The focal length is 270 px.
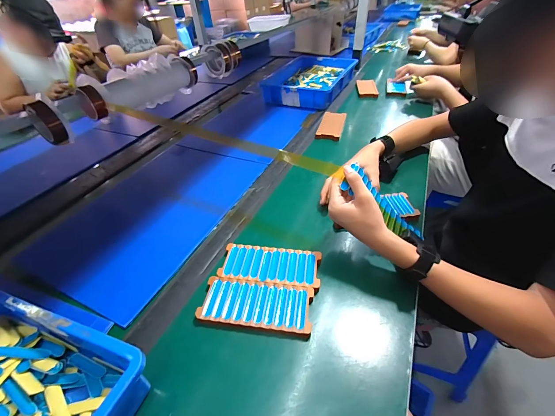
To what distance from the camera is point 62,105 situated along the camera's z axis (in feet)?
2.23

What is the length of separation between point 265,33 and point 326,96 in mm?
1119

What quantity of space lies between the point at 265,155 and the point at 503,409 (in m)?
1.10

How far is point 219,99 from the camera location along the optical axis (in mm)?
1120

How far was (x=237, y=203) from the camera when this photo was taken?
0.61 metres

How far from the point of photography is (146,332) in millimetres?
405

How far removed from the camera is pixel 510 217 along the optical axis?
1.562ft

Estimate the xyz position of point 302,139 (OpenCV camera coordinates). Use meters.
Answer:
(0.075, -0.209, 0.815)

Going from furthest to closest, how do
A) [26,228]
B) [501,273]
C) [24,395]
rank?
[26,228] > [501,273] > [24,395]

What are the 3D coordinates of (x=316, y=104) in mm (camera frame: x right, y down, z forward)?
(140, -374, 965)

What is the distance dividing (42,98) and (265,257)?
63.6 centimetres

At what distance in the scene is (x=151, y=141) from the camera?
89.3cm

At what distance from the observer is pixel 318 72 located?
45.35 inches

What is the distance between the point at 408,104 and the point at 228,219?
817 millimetres

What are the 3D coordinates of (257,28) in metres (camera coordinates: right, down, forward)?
(-0.156, -1.424, 2.116)

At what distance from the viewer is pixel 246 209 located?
1.958ft

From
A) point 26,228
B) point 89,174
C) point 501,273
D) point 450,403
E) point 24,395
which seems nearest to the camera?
point 24,395

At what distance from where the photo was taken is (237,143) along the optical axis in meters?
0.86

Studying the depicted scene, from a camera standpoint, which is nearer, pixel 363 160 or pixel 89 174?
pixel 363 160

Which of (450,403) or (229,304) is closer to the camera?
(229,304)

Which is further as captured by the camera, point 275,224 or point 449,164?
point 449,164

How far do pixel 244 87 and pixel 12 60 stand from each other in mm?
1019

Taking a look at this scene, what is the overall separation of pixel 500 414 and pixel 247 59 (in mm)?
2163
